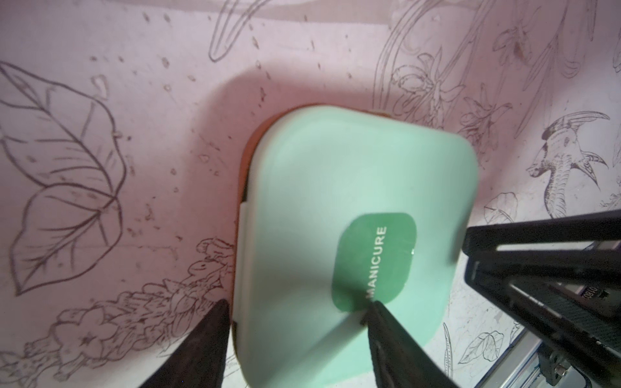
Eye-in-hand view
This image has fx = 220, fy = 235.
Prompt: Is the distance from the camera to the spot at (447, 14) smaller than the distance from the camera to the spot at (250, 100)?
Response: nope

Prompt: Which of the two, the spot at (404, 323) or the spot at (314, 158), is further from the camera?
Response: the spot at (404, 323)

Prompt: Please estimate how far the spot at (72, 243) lies from the dark green MANICURE label at pixel (373, 259). Measure in mm.
Response: 105 millimetres

Prompt: Distance of the spot at (504, 308) relative to the spot at (404, 323), in mm?
Response: 42 millimetres

Prompt: Measure how far the spot at (71, 223) and the spot at (314, 158) are from each other. Measure in mm.
Response: 80 millimetres

Prompt: Check which of the spot at (504, 308) and the spot at (72, 243) is farther from the camera.
Response: the spot at (504, 308)

Prompt: the depth at the dark green MANICURE label at pixel (373, 259), in mm?
Response: 86 millimetres

Prompt: what depth is the spot at (71, 223) at
Measure in mm.
Response: 70 millimetres

